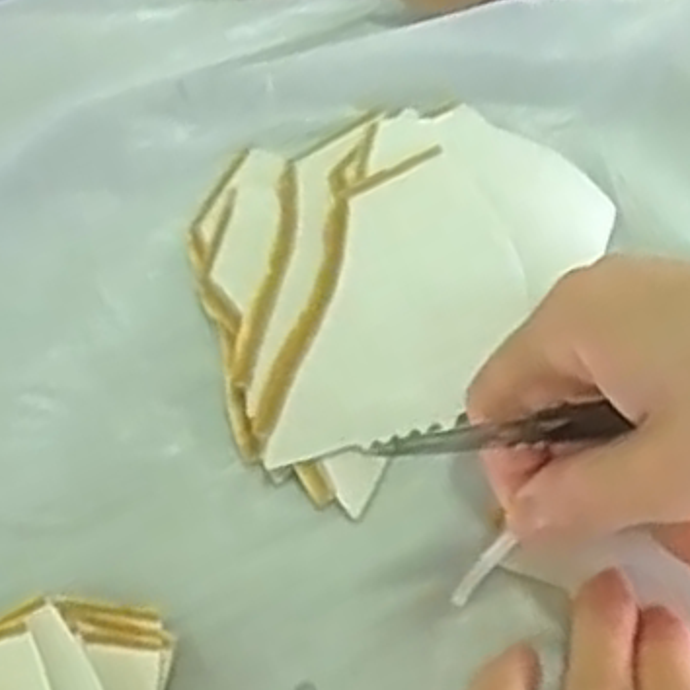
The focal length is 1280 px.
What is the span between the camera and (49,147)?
15.55 inches

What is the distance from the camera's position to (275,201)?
389 millimetres

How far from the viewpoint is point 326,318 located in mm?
369

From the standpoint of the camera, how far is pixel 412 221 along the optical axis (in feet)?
1.24

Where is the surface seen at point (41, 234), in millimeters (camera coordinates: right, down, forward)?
(-91, -33, 387)

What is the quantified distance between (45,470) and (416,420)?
0.10 meters

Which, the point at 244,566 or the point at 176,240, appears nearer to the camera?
the point at 244,566

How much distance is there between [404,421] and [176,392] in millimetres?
67

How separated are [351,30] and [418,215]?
0.07m

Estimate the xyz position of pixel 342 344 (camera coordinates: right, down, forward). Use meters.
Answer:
(-0.001, 0.000, 0.365)

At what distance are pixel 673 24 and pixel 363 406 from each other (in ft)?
0.51

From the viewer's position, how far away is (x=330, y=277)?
374 mm

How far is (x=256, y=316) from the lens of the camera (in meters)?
0.37

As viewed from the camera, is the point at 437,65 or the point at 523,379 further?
the point at 437,65

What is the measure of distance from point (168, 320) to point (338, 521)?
79 millimetres

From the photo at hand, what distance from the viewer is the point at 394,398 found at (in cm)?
35.9

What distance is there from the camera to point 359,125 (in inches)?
15.64

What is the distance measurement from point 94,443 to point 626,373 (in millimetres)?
152

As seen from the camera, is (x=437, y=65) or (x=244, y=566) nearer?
(x=244, y=566)

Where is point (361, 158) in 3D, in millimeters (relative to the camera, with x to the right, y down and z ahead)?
(5, -57, 389)

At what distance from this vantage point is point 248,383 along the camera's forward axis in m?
0.36
